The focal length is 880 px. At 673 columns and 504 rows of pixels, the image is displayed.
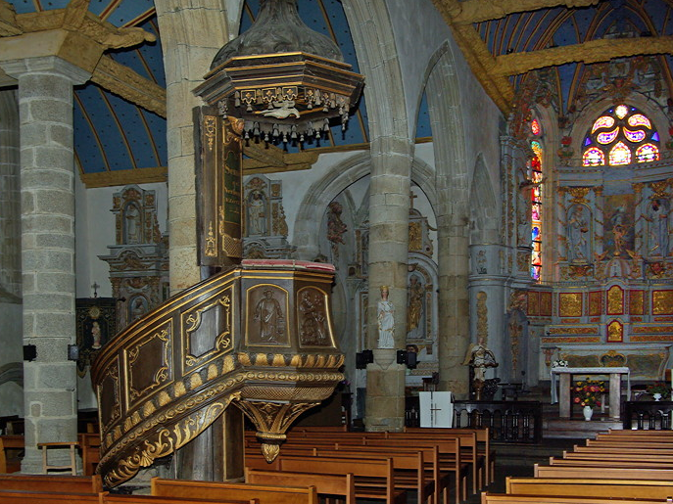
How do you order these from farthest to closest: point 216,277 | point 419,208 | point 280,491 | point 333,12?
point 419,208 → point 333,12 → point 216,277 → point 280,491

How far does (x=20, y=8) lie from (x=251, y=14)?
15.6 ft

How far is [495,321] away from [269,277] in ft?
45.9

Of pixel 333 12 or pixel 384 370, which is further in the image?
pixel 333 12

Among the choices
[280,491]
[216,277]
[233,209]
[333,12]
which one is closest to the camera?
[280,491]

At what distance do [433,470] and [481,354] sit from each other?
29.4 feet

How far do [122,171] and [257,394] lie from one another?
13622mm

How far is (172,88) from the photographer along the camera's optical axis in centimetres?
778

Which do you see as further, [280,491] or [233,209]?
[233,209]

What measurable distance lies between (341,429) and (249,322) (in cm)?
429

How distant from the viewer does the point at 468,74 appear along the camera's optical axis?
18181mm

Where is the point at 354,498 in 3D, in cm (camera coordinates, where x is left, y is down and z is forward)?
(-11, 161, 575)

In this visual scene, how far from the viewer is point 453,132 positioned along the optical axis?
17261 mm

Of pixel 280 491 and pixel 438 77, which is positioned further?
pixel 438 77

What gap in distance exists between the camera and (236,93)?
718cm

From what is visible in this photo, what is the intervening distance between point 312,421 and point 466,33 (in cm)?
834

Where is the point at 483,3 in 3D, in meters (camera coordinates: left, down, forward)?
(-2.78, -4.70, 16.67)

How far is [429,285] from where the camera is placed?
797 inches

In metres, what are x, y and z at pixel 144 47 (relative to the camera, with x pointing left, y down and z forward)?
(3.35, -3.57, 15.41)

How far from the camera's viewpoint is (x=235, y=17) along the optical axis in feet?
26.8

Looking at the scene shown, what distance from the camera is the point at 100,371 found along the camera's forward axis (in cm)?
680

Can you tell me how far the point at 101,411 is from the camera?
6.90 m

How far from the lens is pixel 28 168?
1028 cm
